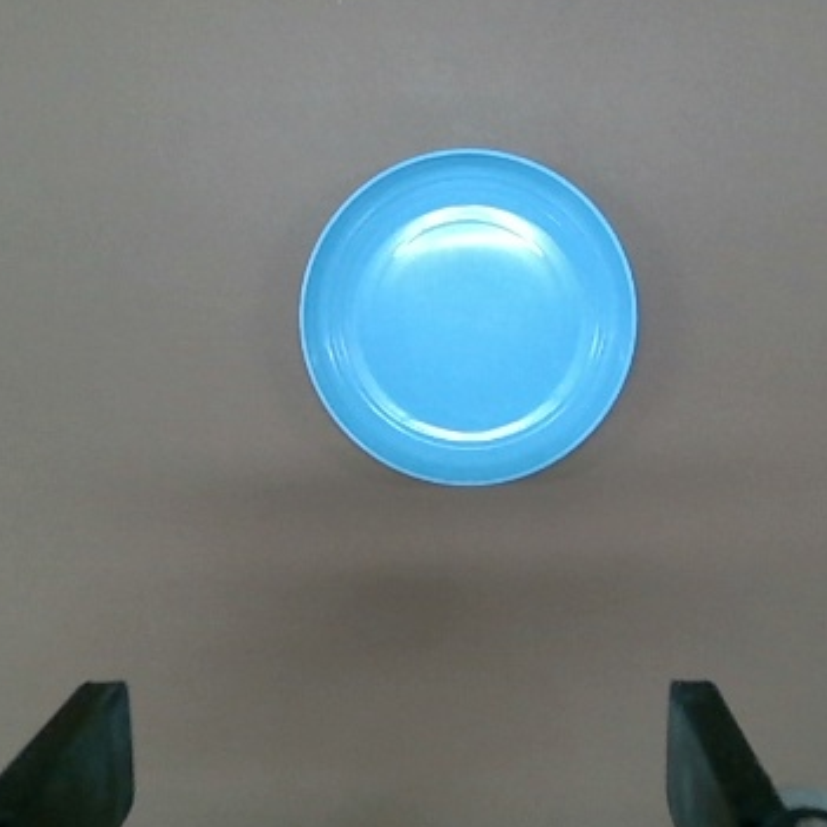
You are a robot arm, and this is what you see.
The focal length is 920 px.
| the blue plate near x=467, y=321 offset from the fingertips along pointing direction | 397mm. |
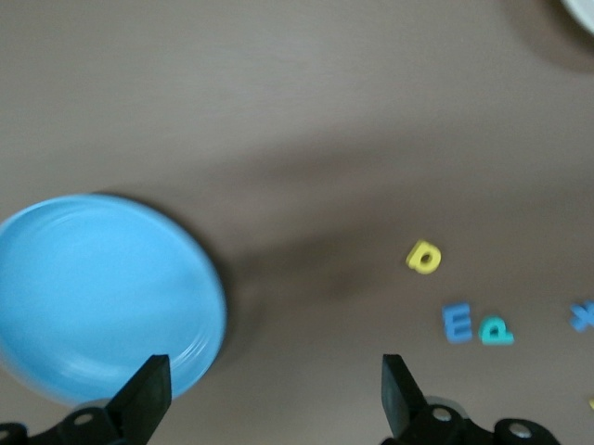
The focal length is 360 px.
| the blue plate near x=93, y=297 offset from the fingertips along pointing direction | 143mm. |
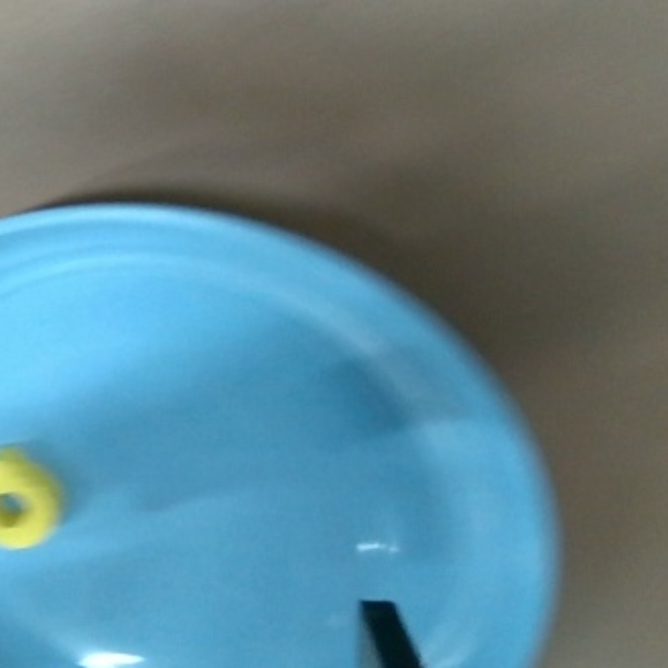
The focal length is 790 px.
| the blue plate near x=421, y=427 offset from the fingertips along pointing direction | 29mm. |
